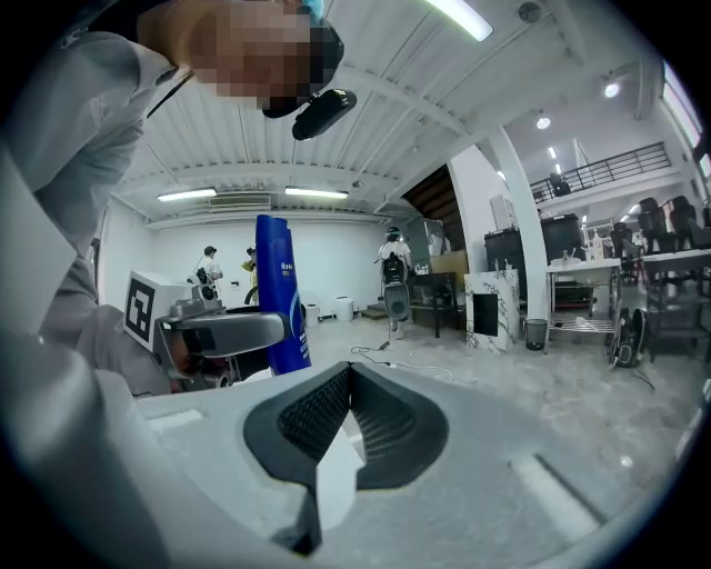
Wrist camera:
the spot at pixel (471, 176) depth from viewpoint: 2.2 m.
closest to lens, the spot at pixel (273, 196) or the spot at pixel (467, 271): The spot at pixel (467, 271).
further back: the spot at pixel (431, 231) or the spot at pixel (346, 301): The spot at pixel (346, 301).
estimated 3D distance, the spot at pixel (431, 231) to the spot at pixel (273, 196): 3.3 m.
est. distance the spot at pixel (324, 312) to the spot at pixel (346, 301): 0.7 m.
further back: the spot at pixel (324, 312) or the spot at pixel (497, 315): The spot at pixel (324, 312).
